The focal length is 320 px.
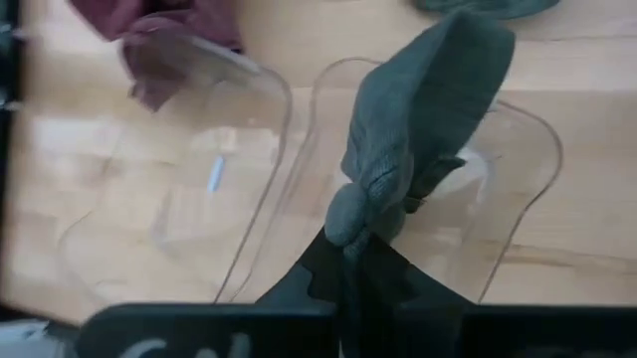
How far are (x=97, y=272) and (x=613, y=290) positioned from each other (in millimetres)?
632

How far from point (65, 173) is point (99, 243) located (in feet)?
0.422

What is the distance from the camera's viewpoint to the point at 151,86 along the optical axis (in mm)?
349

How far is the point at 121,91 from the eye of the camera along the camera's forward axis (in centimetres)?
46.0

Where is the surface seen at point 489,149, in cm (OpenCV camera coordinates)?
(17.3, -3.1, 32.7)

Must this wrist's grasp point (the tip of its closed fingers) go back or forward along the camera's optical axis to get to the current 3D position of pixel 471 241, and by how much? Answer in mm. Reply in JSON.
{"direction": "forward", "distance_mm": 223}

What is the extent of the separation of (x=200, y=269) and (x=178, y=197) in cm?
10.0

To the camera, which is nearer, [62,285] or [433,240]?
[433,240]

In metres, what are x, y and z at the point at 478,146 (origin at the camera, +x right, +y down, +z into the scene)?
(0.163, -0.035, 0.330)

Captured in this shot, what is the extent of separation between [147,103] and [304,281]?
1.219ft

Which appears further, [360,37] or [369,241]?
[360,37]

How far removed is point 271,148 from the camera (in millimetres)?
387

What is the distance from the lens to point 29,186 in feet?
1.750

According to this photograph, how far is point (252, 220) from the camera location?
39.5cm

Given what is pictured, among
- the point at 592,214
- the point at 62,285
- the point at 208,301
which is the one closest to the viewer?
the point at 592,214

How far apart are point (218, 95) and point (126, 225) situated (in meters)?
0.231

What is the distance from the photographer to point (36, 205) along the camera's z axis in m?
0.528

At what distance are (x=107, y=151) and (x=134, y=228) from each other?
0.122 metres

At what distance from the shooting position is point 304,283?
0.062 meters

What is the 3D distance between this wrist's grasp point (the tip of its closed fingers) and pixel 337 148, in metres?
0.255

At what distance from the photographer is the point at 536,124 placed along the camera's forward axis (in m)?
0.317

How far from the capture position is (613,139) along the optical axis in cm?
29.7

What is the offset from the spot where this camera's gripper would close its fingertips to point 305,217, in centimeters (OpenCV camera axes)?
(-2.7, 2.4, 26.6)

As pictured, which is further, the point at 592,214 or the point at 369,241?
the point at 592,214

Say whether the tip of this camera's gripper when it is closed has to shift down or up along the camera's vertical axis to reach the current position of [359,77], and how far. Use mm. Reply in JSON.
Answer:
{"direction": "up", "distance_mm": 129}

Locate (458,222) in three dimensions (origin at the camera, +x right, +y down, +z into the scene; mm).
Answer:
(144, 43, 335)

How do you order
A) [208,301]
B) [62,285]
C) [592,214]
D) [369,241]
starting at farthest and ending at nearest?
[62,285] → [208,301] → [592,214] → [369,241]
